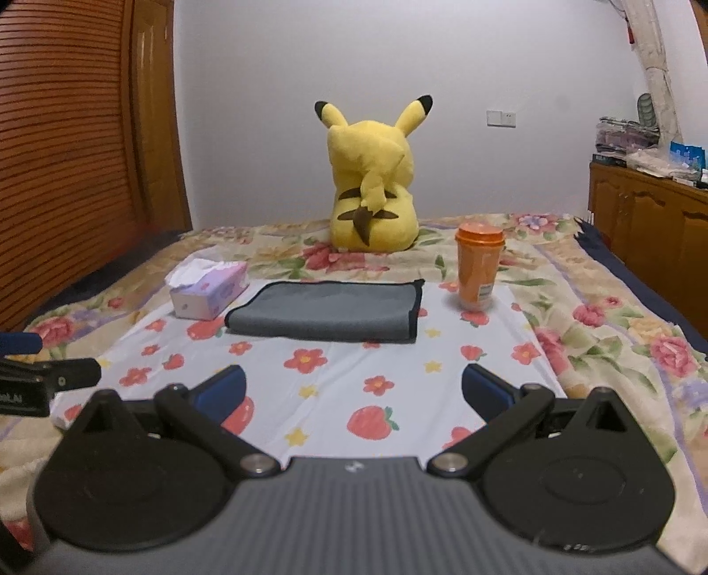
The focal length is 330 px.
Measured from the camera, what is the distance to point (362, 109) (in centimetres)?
160.4

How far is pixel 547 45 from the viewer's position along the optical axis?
1.231m

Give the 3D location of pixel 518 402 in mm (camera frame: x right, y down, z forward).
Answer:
(44, 31, 78)

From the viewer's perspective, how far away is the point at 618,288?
578 millimetres

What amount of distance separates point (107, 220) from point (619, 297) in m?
1.401

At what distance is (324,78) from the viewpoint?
1547mm

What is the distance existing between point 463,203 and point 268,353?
1.610 metres

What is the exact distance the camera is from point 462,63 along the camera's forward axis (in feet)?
4.598

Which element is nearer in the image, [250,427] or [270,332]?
[250,427]

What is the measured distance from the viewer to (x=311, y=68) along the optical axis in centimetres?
152.5

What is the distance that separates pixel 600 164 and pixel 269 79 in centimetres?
196.3

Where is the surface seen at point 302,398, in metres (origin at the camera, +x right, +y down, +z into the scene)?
(-0.062, 0.125, 0.362)

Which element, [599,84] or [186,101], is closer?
[599,84]

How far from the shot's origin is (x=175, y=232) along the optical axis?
43.03 inches

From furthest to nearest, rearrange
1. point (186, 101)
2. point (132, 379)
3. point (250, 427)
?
point (186, 101)
point (132, 379)
point (250, 427)

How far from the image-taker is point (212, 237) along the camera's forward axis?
1.057m

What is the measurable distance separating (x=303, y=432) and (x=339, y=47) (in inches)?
74.18

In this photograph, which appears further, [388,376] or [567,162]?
[567,162]

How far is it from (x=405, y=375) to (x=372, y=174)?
0.534m

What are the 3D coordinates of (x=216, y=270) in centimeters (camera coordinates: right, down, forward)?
(-27.0, -4.0, 59.3)

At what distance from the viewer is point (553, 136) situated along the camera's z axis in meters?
1.474

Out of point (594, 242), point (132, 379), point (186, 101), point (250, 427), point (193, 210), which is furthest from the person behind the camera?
point (193, 210)

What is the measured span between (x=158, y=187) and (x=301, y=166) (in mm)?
892
